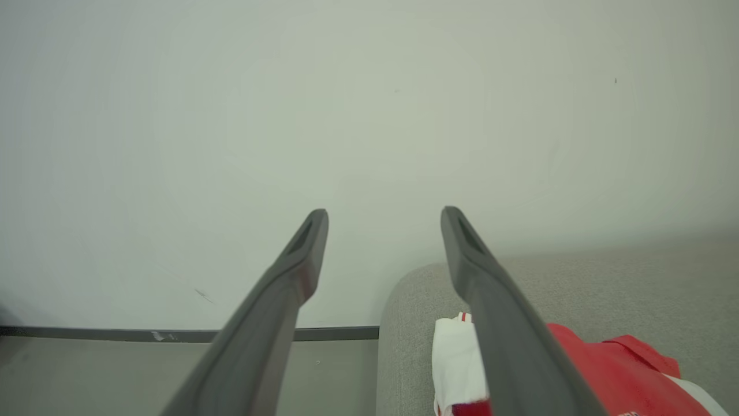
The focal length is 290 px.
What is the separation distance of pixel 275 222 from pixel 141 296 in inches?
18.41

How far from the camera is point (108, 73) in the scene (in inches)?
17.97

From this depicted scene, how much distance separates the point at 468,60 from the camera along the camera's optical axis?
410 mm

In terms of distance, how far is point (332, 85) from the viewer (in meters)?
0.443

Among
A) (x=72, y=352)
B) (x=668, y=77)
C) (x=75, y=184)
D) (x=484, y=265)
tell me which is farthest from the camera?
(x=72, y=352)

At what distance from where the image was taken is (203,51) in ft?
1.416

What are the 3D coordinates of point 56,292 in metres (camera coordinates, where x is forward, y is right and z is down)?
(0.742, -0.865, 0.241)

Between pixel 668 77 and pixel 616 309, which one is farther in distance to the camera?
pixel 668 77

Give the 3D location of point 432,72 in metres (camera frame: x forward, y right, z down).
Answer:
(0.421, 0.093, -0.195)

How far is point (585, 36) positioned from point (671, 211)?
357 mm

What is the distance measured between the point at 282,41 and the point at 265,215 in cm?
31.4

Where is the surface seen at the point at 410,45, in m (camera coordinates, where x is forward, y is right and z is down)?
(0.407, 0.058, -0.228)

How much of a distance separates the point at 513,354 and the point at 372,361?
0.695m

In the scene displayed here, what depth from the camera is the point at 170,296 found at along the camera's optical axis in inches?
27.90

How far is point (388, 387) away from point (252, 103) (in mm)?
453

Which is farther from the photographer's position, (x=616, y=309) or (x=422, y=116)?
(x=422, y=116)

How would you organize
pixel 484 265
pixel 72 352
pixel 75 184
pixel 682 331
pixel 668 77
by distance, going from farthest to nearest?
pixel 72 352 → pixel 75 184 → pixel 668 77 → pixel 682 331 → pixel 484 265

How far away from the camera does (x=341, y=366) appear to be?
26.42 inches

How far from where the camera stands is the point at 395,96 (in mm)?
443

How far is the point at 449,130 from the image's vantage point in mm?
461

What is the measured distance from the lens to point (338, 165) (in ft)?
1.663

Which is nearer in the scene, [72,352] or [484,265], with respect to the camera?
[484,265]

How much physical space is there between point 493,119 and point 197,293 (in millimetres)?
754
